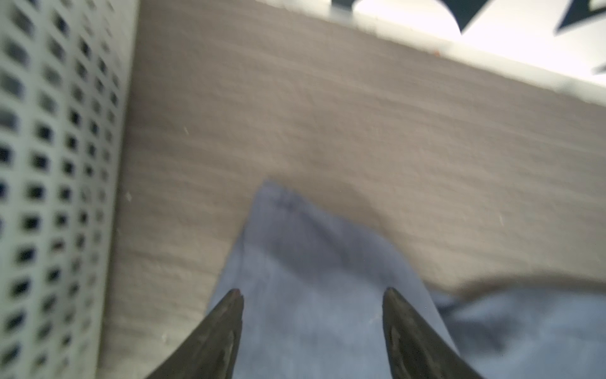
Looking down the gripper's axis, how far ahead of the tips is the white perforated basket @ [66, 41] (m)? Use a full sentence.
The axial distance from the jaws to the white perforated basket @ [66, 41] is 0.047m.
Which way, and how far, should the hand shift sideways to be centered on the white perforated basket @ [66, 41] (m)? Use a full sentence.
Relative to the jaws, the side-to-side position of the white perforated basket @ [66, 41] is 0.104m to the left.
Looking at this wrist-camera photo, should the end effector go up or down to be pointed right at the white perforated basket @ [66, 41]? Use a full sentence.
For the jaws to point directly at the white perforated basket @ [66, 41], the camera frame direction is up.
The blue cloth @ [312, 269] sideways from the fingers: how far (m)? Use a full sentence.
The side-to-side move that centers the gripper on the blue cloth @ [312, 269] is 0.004m to the right.
The blue cloth @ [312, 269] — how far ahead of the fingertips along the approach axis (m)? Use a full sentence.
The axial distance from the jaws to the blue cloth @ [312, 269] is 0.039m.
